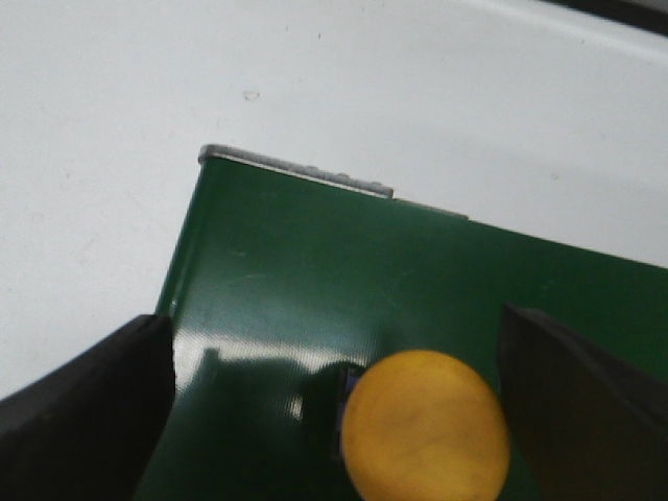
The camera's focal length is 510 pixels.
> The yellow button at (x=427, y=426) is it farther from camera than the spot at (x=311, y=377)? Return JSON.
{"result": false}
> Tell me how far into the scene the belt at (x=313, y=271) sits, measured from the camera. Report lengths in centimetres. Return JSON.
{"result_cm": 19.6}
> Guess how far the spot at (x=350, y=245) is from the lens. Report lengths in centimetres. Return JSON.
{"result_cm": 20.0}
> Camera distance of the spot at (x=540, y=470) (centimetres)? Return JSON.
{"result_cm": 9.5}
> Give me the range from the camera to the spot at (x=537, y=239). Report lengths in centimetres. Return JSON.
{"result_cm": 21.0}
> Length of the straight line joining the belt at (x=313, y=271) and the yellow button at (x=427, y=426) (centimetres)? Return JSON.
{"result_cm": 10.1}
